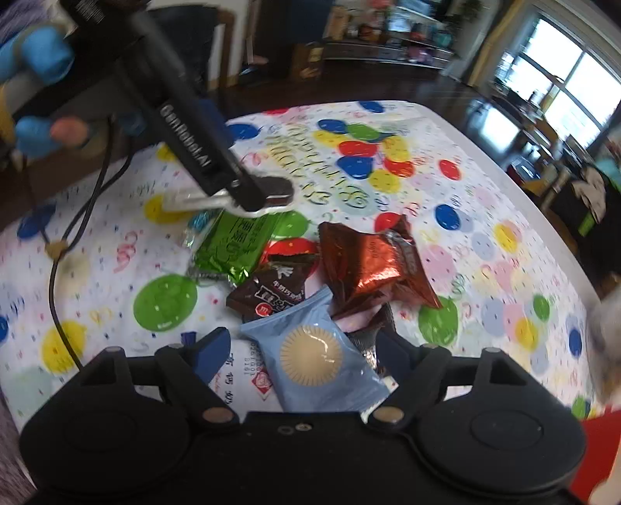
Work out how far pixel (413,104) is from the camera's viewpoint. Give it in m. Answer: 0.479 m
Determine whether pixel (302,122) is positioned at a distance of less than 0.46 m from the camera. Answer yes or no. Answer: yes
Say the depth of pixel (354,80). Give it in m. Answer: 2.143 m
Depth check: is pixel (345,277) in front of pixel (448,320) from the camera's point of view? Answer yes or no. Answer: yes
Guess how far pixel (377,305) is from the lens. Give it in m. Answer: 0.215 m
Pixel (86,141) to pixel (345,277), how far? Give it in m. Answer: 0.199 m
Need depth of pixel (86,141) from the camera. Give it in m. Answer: 0.128 m
